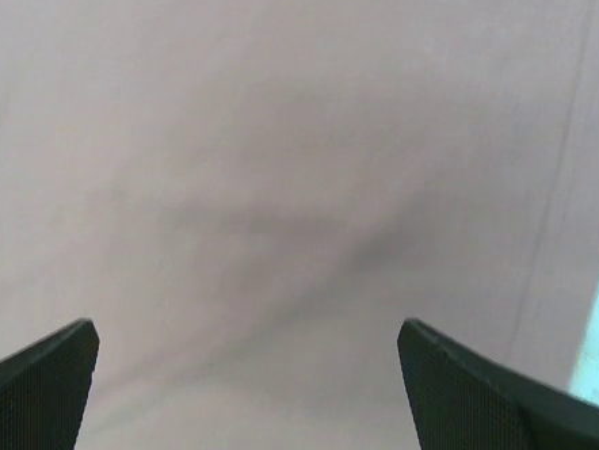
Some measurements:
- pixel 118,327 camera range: 10 inches.
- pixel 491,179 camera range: 9 inches.
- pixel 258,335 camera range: 10 inches.
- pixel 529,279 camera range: 9 inches.
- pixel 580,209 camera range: 9 inches.
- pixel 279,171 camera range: 9 inches.
